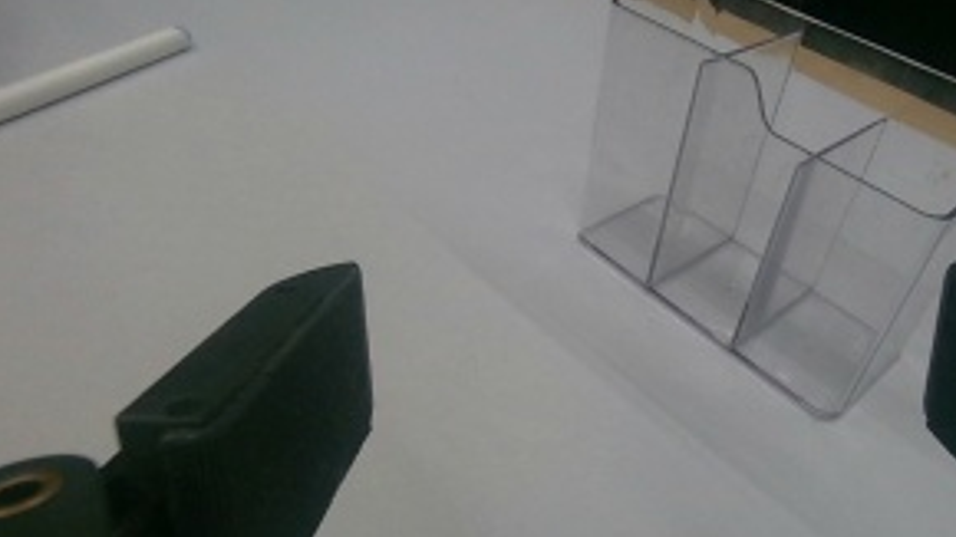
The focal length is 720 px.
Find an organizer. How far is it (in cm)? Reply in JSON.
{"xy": [799, 163], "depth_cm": 20.3}
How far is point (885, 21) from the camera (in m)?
1.960
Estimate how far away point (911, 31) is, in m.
1.904
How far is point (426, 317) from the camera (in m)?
0.256
